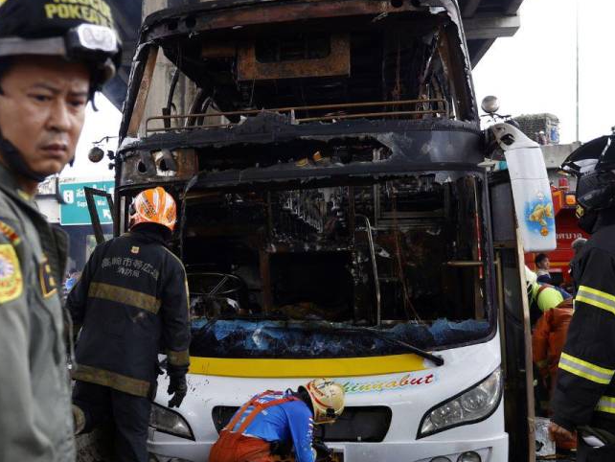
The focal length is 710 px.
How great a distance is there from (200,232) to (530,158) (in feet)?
7.38

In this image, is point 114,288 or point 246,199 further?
point 246,199

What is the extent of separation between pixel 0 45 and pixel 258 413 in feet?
9.28

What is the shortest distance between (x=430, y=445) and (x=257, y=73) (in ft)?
9.40

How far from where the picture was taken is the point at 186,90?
857 centimetres

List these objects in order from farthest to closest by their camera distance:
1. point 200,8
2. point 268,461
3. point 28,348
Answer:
point 200,8 > point 268,461 > point 28,348

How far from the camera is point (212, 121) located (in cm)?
746

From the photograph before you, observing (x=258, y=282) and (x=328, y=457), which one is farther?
(x=258, y=282)

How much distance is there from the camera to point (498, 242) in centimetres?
457

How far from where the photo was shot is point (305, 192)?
4850mm

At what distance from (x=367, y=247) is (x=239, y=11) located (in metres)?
1.81

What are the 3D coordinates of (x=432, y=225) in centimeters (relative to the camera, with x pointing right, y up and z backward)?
(91, 4, -517)

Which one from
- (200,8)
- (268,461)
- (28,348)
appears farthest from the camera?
(200,8)

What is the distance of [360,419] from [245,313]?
124cm

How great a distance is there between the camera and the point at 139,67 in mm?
4884

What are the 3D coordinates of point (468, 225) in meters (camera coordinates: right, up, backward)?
(1.03, 0.03, -4.50)

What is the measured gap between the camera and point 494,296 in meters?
4.24

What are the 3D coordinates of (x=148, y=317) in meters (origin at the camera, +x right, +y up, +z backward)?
(-0.86, -0.47, -3.82)

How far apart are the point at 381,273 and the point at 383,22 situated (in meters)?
1.75

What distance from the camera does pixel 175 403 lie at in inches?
152

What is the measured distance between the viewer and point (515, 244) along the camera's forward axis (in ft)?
14.7

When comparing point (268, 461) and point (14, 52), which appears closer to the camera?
point (14, 52)

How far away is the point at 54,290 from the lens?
1.26 m
